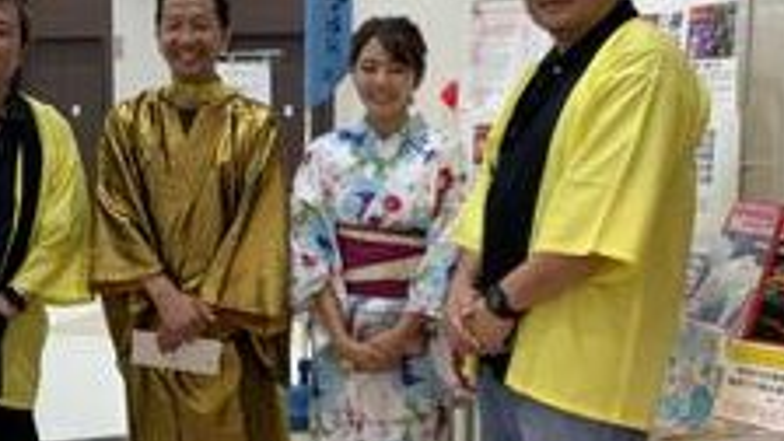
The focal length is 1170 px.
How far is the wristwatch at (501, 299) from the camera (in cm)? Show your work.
Endpoints: (487, 285), (513, 322)
Real size ≈ 8.5 cm
Size in pixels = sqrt((513 - 487)^2 + (322 - 285)^2) = 45 px
Depth = focal length * real size / size in pixels = 1170 * 8.5 / 45 = 221.0 cm
